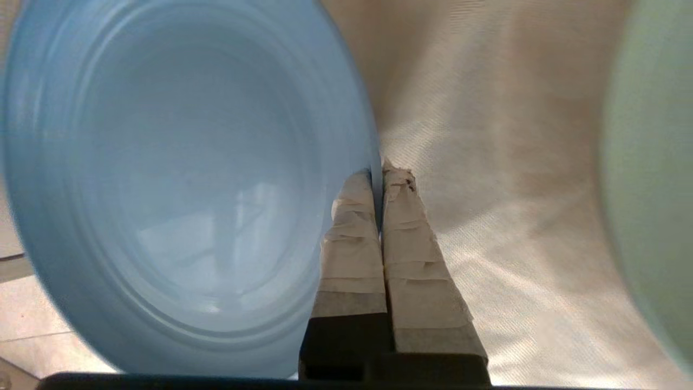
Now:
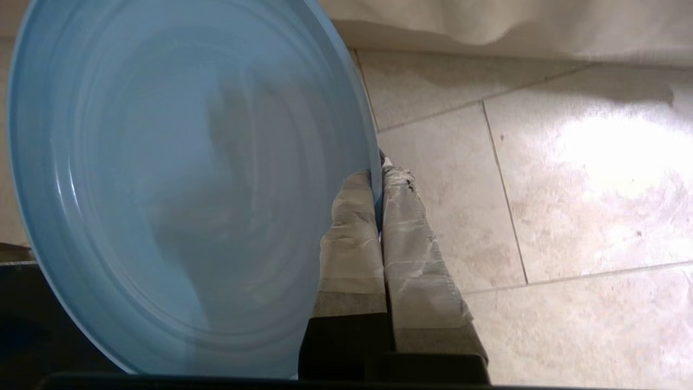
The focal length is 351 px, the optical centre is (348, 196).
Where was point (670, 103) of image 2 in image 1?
out of view
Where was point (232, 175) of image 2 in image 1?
out of view
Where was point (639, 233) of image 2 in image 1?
out of view
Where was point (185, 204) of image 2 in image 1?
out of view
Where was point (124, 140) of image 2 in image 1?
out of view
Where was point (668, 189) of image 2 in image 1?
out of view
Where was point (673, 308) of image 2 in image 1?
out of view
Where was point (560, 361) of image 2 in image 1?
out of view
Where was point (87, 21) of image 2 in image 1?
out of view
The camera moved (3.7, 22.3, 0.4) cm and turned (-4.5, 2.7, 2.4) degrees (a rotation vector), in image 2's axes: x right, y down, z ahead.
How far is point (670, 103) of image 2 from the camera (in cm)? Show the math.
Match in image 1: out of view, so can't triangulate
Depth ~ 50.8 cm
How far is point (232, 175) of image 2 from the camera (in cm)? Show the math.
Match in image 1: out of view, so can't triangulate
Depth ~ 17.7 cm
